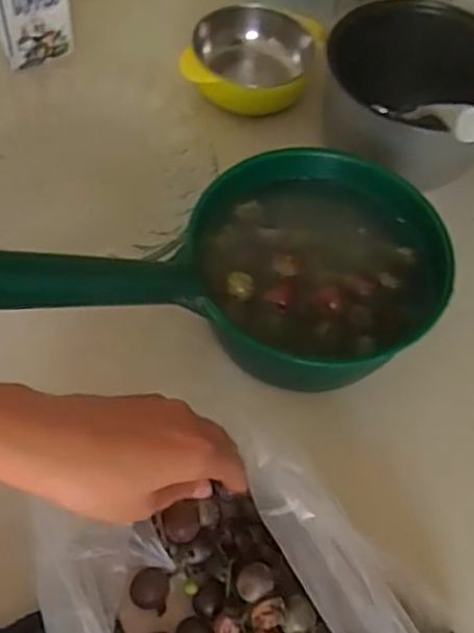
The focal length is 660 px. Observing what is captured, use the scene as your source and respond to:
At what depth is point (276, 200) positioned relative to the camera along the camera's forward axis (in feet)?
1.707

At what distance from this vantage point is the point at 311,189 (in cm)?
52.7

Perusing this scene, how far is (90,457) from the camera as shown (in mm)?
301

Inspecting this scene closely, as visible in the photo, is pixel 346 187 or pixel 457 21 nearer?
pixel 346 187

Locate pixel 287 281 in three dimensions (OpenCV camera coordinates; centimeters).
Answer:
(3.6, -2.5, 47.9)

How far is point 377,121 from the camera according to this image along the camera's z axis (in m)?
0.570

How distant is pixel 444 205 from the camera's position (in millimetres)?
622

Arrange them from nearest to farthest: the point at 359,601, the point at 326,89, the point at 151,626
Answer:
the point at 359,601 → the point at 151,626 → the point at 326,89

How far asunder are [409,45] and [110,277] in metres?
0.424

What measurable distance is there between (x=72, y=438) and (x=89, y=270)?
123 mm

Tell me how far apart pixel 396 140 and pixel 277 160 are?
120mm

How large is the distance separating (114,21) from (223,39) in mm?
143

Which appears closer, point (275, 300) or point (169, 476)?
point (169, 476)

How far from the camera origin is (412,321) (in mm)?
455

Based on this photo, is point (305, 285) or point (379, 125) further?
point (379, 125)

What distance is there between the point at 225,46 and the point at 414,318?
14.96 inches

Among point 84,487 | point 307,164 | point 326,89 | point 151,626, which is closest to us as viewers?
point 84,487

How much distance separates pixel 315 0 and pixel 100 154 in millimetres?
334

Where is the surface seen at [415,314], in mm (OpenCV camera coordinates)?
(121, -1, 457)

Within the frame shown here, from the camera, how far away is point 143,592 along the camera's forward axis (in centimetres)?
39.8

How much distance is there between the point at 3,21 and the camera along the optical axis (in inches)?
24.10

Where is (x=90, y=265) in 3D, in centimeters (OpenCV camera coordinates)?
(-8.7, -3.0, 39.1)

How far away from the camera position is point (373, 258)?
0.496 meters
